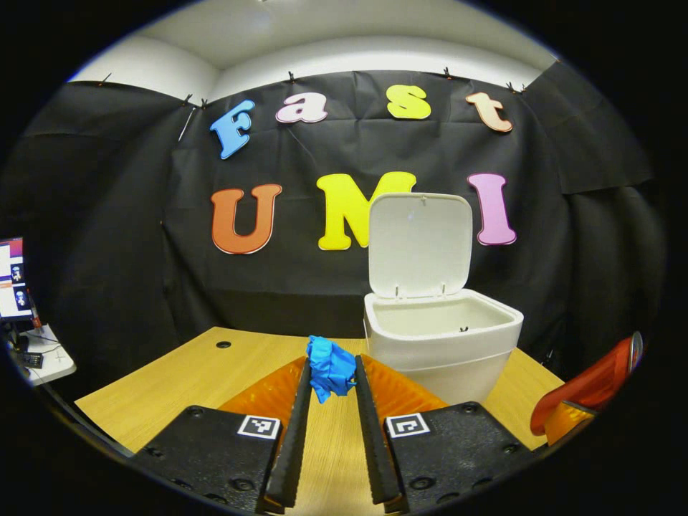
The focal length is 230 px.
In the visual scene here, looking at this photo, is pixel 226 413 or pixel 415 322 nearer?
pixel 226 413

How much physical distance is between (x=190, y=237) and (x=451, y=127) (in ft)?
3.690

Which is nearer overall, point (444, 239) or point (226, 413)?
point (226, 413)

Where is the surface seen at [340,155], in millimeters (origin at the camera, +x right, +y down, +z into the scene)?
(-8, -402, 723)

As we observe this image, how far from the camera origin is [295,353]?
2.052 ft

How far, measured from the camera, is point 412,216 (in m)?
0.344

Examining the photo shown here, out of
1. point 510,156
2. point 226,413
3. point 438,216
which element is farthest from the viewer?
point 510,156

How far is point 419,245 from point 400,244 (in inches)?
1.24

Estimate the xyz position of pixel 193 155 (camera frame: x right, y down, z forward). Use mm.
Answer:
(-653, -521, 754)

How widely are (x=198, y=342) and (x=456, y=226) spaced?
843 millimetres

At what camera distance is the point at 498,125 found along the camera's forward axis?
2.060ft

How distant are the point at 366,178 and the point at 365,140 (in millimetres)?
178

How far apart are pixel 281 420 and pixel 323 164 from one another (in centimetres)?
79.6

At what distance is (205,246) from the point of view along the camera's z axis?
760mm

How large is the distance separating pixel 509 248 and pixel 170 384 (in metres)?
1.132

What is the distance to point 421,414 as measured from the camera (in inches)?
2.46

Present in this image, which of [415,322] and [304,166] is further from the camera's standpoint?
[304,166]

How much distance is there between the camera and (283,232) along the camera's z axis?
738 mm

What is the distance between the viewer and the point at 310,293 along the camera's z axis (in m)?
0.721

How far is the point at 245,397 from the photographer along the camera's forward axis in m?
0.077

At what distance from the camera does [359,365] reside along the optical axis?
0.399 ft

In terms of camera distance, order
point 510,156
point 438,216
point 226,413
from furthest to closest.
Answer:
point 510,156 > point 438,216 > point 226,413

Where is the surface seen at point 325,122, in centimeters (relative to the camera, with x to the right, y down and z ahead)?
(-6.3, -58.1, 72.5)
